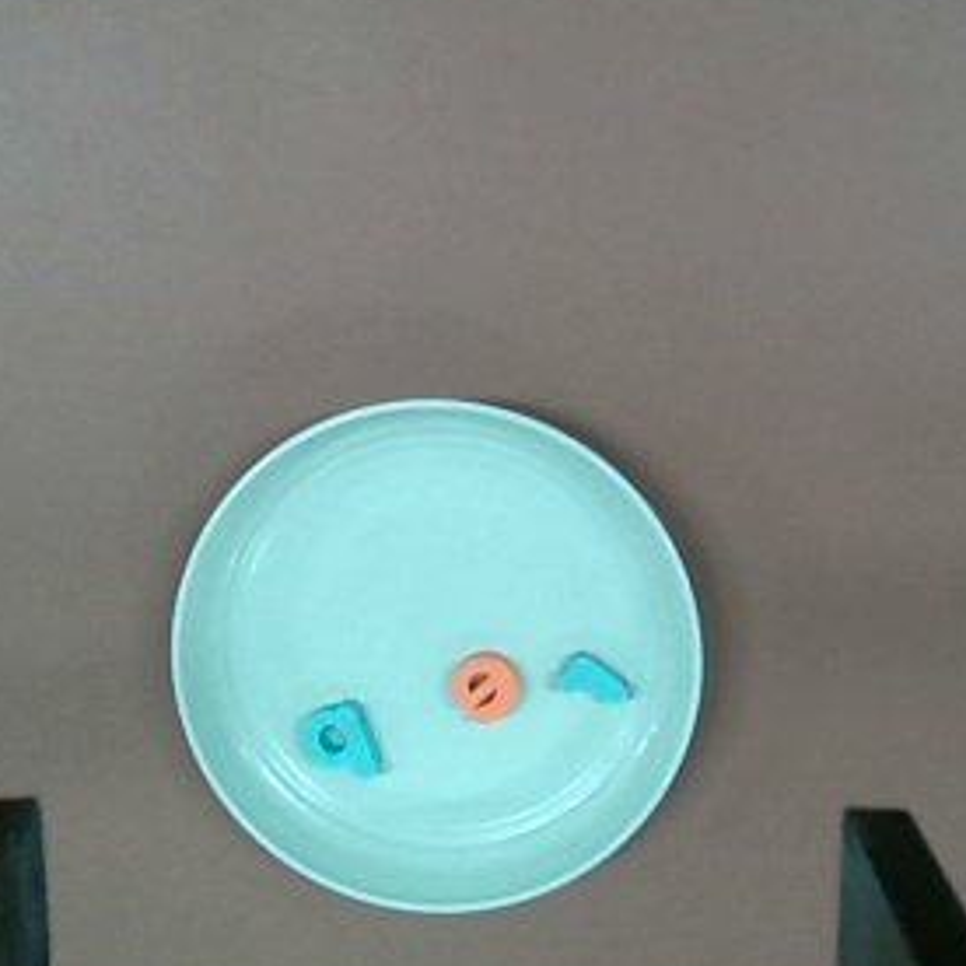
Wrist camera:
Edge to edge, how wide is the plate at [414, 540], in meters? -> 0.20 m.
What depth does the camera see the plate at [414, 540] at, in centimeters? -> 52 cm.
